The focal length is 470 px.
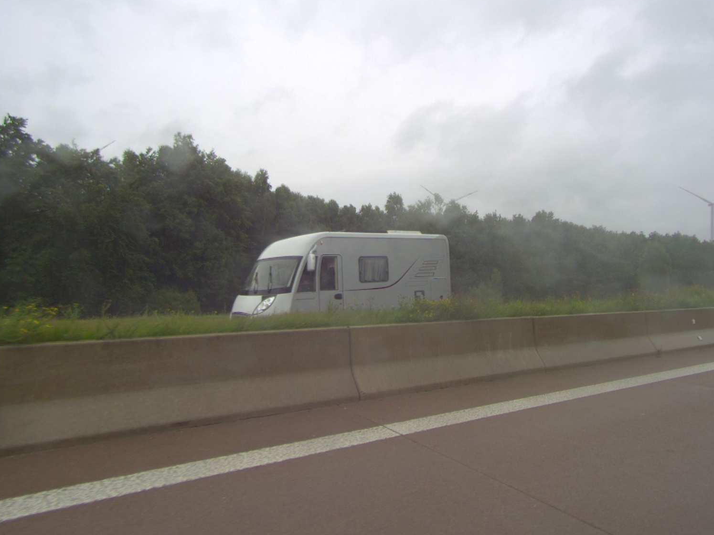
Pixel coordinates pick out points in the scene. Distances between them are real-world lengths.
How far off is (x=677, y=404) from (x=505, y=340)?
215 centimetres

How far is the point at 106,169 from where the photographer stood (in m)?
41.1

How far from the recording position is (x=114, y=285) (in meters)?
38.6

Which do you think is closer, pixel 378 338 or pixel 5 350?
pixel 5 350

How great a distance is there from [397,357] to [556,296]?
5.48 metres

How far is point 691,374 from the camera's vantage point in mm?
7353

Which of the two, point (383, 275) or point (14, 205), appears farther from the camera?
point (14, 205)

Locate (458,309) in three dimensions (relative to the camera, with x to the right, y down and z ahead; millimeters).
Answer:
(1460, 577, 6965)

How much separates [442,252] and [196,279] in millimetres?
41573

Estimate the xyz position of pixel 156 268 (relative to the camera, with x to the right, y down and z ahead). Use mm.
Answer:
(-20502, 136, 46654)

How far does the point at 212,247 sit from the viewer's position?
49527 mm

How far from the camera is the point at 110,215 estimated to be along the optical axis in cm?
3833

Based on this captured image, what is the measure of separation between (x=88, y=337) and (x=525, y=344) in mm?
6099

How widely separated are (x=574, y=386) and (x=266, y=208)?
63.5 metres

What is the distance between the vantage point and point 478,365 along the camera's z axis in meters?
6.71

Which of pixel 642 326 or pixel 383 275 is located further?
pixel 383 275

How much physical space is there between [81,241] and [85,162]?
7.10m

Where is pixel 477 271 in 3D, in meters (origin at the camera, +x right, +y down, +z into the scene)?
(3.47, 0.12, 13.98)

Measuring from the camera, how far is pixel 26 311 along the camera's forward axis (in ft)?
12.6

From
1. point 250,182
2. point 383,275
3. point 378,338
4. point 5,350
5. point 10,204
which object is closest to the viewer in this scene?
point 5,350

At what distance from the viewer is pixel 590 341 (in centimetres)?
864

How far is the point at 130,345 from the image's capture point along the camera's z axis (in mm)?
4171

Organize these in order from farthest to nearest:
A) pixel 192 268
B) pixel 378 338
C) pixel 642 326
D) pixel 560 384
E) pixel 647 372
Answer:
pixel 192 268
pixel 642 326
pixel 647 372
pixel 560 384
pixel 378 338
